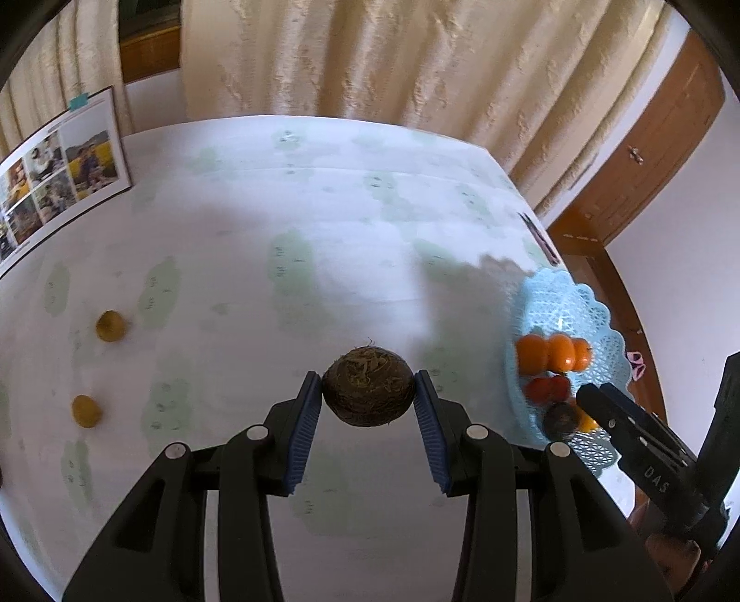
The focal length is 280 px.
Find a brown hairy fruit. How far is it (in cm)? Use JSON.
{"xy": [368, 387], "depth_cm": 10.7}
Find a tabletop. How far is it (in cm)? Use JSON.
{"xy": [287, 222], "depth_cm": 26.6}
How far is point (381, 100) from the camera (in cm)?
55.3
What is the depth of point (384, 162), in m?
0.352
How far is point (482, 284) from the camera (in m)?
0.288
